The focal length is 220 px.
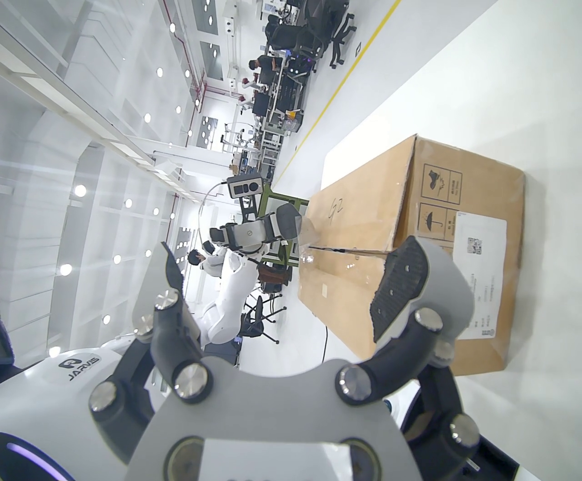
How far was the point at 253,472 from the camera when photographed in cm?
4.3

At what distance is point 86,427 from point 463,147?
2.342ft

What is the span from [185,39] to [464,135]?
7491 millimetres

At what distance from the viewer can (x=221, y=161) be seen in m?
5.754

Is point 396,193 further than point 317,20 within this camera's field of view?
No

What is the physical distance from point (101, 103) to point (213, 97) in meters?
3.366

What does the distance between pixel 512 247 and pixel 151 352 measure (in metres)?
0.328

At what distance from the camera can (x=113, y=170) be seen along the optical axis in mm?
4633

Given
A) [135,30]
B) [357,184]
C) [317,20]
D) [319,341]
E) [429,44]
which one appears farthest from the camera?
[135,30]

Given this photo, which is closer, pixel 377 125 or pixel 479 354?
pixel 479 354

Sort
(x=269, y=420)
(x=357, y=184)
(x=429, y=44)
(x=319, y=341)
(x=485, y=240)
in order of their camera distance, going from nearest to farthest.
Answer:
(x=269, y=420) → (x=485, y=240) → (x=357, y=184) → (x=429, y=44) → (x=319, y=341)

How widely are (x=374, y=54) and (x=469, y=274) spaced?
2738 mm

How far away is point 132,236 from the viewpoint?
5426 mm

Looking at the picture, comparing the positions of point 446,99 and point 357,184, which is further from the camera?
point 446,99

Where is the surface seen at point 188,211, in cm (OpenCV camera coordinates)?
(-310.0, -72.9, 683.1)

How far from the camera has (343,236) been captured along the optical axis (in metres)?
0.307

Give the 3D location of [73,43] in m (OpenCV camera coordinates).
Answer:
(-3.410, -3.064, 2.992)

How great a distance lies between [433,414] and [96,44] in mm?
5718

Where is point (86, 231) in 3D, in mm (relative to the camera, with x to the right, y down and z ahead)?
(-4037, -69, 4180)

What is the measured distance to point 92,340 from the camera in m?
4.388

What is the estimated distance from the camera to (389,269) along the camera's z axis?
0.092 m

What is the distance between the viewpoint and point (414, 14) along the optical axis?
1538mm

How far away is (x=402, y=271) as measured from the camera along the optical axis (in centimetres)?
8.3
